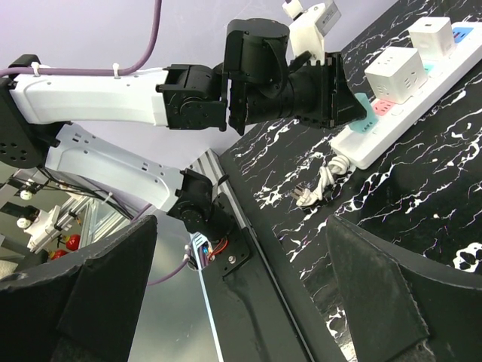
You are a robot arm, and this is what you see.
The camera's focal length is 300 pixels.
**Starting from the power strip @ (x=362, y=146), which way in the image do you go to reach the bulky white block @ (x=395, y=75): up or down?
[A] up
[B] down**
A

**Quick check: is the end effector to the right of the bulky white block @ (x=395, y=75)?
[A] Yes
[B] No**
B

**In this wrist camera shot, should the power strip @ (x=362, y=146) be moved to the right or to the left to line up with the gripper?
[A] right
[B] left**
B

